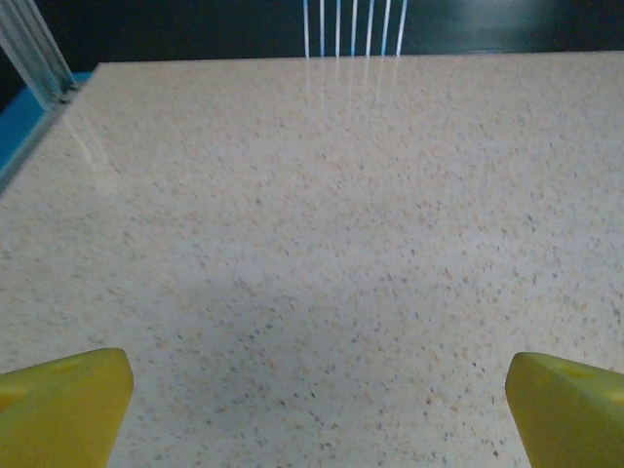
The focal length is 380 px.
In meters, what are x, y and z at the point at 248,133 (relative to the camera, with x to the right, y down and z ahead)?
(-0.062, -0.097, 0.368)

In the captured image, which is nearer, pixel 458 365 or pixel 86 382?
pixel 86 382

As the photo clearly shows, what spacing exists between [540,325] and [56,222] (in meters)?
0.357

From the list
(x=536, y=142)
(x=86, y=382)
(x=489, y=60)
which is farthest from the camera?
(x=489, y=60)

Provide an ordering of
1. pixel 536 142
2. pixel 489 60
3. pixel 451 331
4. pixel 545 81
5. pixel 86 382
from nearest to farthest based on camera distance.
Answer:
pixel 86 382 → pixel 451 331 → pixel 536 142 → pixel 545 81 → pixel 489 60

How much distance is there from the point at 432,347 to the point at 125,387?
18.1 cm

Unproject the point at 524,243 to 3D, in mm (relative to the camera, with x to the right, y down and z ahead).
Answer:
(154, 7, 274)

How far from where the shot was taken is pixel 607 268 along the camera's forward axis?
10.17 inches

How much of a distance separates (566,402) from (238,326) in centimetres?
19.3

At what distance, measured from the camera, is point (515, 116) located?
37.5cm

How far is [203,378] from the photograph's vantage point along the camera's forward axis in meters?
0.218

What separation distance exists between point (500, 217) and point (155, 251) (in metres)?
0.261

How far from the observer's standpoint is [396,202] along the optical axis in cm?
30.3

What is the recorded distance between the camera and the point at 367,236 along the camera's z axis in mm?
282

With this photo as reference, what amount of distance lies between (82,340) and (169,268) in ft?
0.224

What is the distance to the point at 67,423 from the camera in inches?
2.82

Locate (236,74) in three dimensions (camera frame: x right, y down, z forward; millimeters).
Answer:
(-88, -185, 441)

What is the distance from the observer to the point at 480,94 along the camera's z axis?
1.319 ft

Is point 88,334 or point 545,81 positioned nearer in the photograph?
point 88,334

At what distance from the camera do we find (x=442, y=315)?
24.0cm

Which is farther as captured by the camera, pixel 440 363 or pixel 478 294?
pixel 478 294

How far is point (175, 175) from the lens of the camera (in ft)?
1.088

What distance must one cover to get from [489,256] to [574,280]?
55 millimetres
